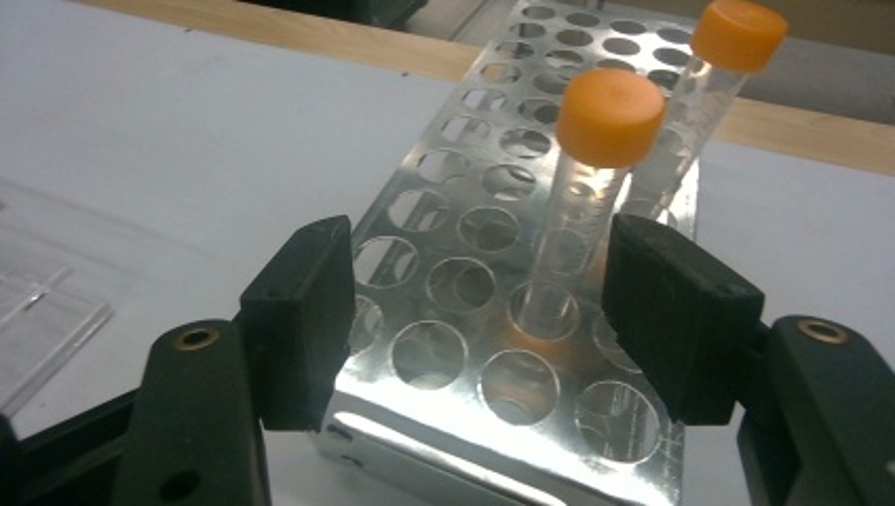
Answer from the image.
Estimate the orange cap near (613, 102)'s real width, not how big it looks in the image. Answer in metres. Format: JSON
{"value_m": 0.020}
